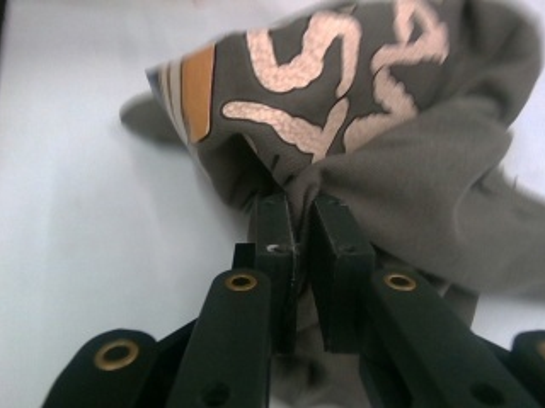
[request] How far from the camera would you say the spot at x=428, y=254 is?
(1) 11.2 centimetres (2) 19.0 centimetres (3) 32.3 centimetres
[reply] 1
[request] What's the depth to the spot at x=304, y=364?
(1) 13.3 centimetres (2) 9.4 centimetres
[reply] 2
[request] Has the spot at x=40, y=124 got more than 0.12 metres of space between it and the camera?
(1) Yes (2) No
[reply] 1
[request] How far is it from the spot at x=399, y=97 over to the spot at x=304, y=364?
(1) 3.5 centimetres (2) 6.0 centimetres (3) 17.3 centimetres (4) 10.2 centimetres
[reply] 4
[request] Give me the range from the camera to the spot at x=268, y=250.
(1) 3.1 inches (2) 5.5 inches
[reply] 1
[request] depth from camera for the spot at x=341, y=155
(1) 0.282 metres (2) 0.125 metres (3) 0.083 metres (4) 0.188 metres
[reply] 2
